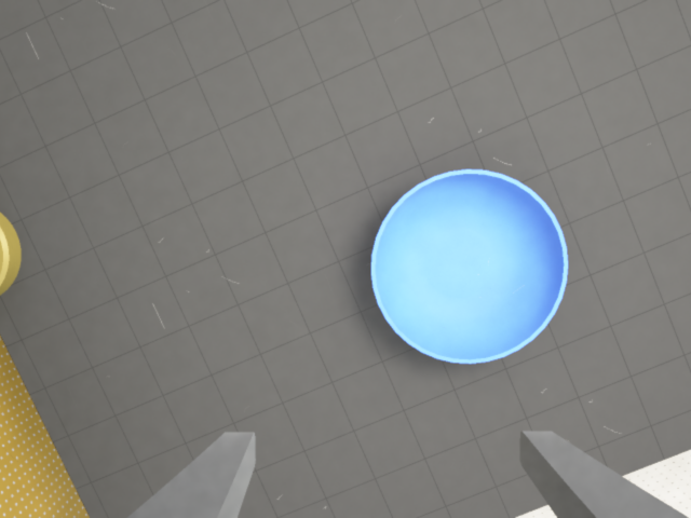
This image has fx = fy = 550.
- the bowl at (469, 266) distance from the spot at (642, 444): 22 centimeters
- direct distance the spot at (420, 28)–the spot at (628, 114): 19 centimeters
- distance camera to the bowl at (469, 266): 46 centimeters
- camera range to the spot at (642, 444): 48 centimeters
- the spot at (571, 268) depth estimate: 47 centimeters
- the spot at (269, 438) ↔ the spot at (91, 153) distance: 29 centimeters
